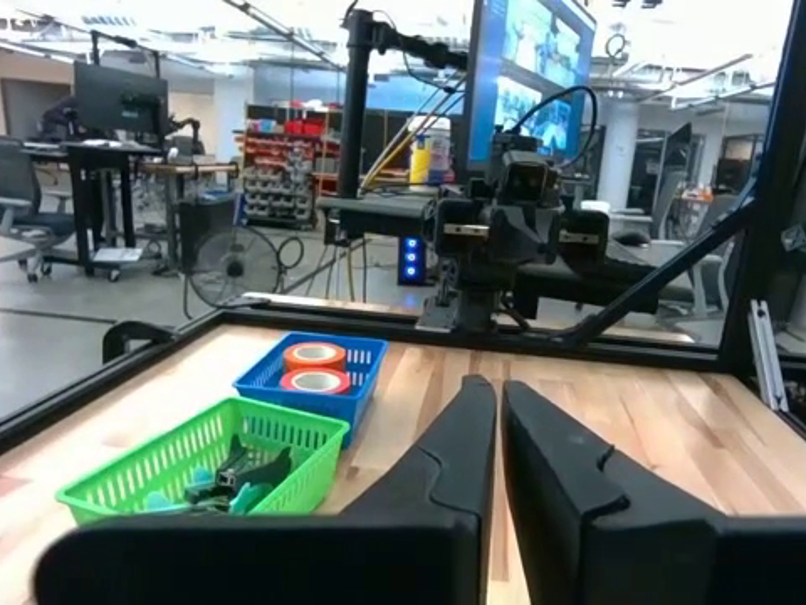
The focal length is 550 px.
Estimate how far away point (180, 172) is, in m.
3.479
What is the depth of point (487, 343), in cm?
77.2
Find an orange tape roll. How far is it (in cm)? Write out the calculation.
Pixel: (318, 380)
Edge pixels: (281, 381), (350, 381)
Apparent size = 350 − 281 = 69 px
Physical size ≈ 6.6 cm
Depth = focal length × physical size ÷ apparent size = 550 × 6.6 ÷ 69 = 52.6 cm
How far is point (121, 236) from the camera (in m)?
3.627
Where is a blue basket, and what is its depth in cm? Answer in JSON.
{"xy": [259, 387], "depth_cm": 48.2}
